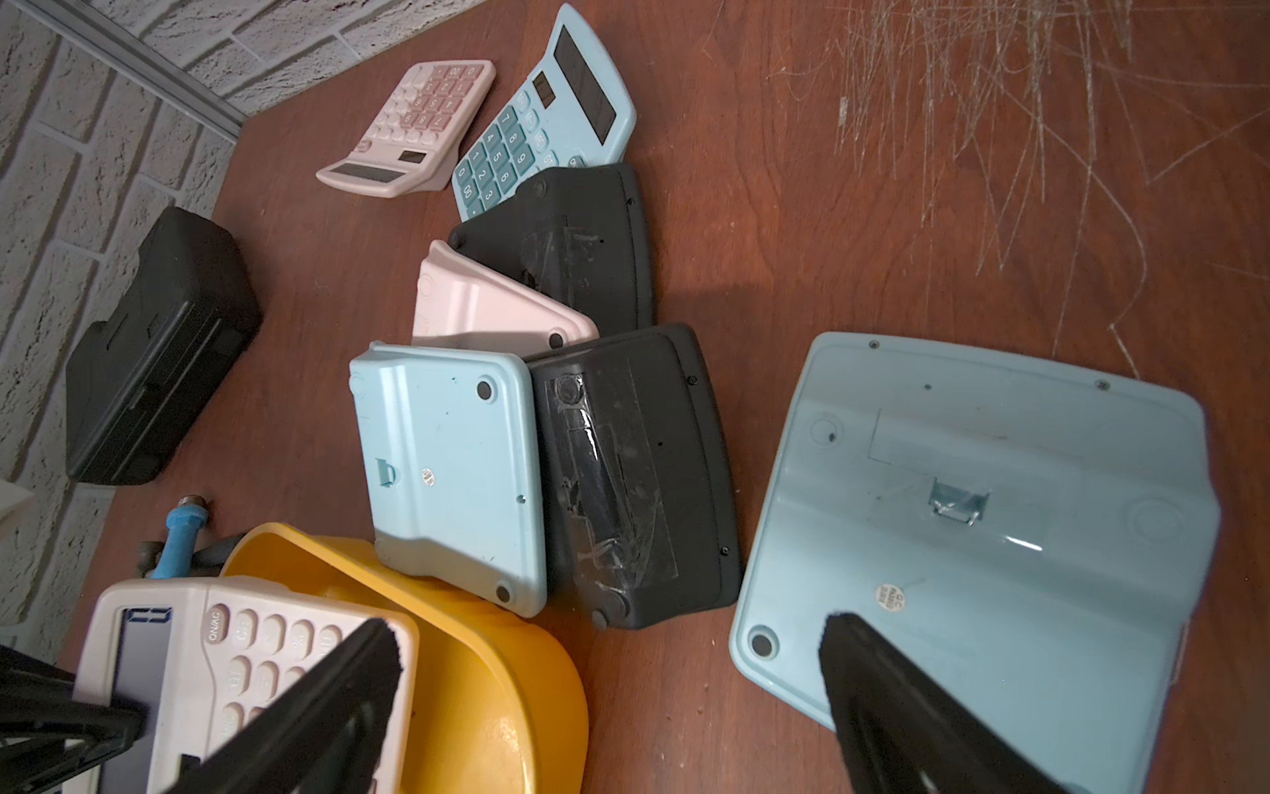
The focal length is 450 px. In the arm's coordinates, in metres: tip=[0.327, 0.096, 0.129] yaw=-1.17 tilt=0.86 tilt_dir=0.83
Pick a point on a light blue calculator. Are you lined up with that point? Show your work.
Light blue calculator: at (566, 122)
Spot straight below the gripper: (727, 590)
Error right in the image ≈ -0.081 m
Error up in the image ≈ 0.254 m
Image right, in the arm's axes = (cos(yaw), sin(yaw)) = (cos(-1.17), sin(-1.17)) = (0.390, -0.921)
Image up, in the arm's axes = (-sin(yaw), cos(yaw)) = (0.921, 0.390)
Move = error right * image right + error up * image up = -0.081 * (0.390, -0.921) + 0.254 * (0.921, 0.390) = (0.202, 0.174) m
Goal = tip + move = (0.327, 0.096) + (0.202, 0.174) = (0.529, 0.270) m
Length of the move = sqrt(0.202^2 + 0.174^2) = 0.267 m
Lined up (within 0.02 m)? 0.267 >= 0.02, so no
